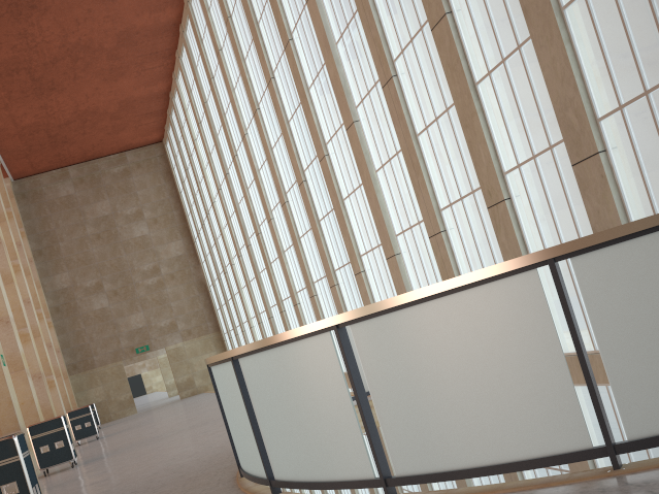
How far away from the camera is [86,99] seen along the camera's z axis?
49283mm

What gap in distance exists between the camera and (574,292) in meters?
15.4

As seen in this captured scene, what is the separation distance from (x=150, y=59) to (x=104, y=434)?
19.0 metres

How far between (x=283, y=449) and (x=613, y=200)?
6481 mm

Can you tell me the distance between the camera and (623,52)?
41.3 feet

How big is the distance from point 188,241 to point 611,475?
5682 centimetres

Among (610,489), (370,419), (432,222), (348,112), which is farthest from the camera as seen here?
(348,112)

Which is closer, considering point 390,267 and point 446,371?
point 446,371

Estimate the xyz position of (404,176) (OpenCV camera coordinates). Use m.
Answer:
(1.71, -1.59, 21.29)

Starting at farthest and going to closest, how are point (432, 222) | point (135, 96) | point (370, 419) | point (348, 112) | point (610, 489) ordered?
point (135, 96), point (348, 112), point (432, 222), point (370, 419), point (610, 489)

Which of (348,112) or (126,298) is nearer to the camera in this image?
(348,112)

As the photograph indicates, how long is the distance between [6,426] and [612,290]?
2295 cm

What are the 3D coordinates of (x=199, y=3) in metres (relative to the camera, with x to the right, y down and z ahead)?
(-5.41, -10.05, 38.44)

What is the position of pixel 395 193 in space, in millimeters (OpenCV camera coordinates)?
(1569, -1270, 22253)

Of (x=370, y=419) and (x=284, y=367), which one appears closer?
(x=370, y=419)

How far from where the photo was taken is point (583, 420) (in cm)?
705

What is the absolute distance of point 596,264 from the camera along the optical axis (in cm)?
696

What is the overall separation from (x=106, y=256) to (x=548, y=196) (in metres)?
49.3

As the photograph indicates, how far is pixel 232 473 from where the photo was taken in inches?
532

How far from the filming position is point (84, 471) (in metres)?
22.7

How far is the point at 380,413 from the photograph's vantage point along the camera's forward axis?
8210 mm

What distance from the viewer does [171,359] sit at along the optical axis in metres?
60.9

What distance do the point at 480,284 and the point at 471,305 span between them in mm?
204
